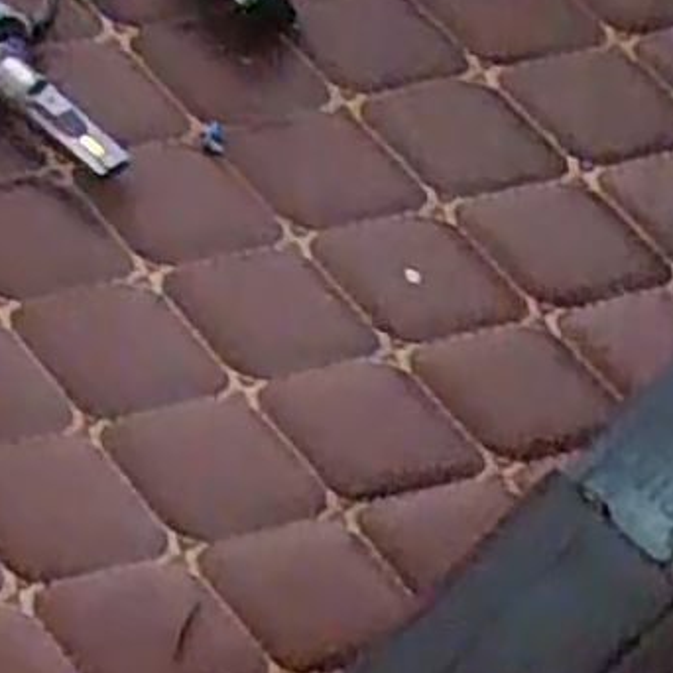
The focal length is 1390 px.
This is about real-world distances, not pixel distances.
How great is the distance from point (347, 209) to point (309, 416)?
65 millimetres

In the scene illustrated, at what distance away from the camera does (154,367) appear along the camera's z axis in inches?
15.84

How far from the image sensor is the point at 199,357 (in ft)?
1.32

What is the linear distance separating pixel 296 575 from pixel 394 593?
0.03m

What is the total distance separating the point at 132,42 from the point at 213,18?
2.7 centimetres

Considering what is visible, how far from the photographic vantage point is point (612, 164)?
1.396 ft

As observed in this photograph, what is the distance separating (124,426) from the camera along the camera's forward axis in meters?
0.40

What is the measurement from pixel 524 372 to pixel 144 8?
16.6cm

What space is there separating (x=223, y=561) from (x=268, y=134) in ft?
0.43

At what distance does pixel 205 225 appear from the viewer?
41.6cm

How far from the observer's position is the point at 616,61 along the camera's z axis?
44.0 cm

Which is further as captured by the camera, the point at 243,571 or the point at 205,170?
the point at 205,170

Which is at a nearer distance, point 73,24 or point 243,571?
point 243,571

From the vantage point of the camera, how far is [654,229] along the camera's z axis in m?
0.42

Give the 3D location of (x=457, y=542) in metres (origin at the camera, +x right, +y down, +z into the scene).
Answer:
(0.034, 0.057, 0.388)

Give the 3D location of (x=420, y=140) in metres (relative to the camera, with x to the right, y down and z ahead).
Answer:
(0.026, -0.060, 0.427)

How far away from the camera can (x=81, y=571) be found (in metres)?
0.38

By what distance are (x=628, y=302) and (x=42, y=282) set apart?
0.17 metres

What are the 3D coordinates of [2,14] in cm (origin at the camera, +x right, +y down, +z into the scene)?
(-9.9, -9.6, 40.8)

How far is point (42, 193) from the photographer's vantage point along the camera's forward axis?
419mm

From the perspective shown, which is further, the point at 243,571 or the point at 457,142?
the point at 457,142
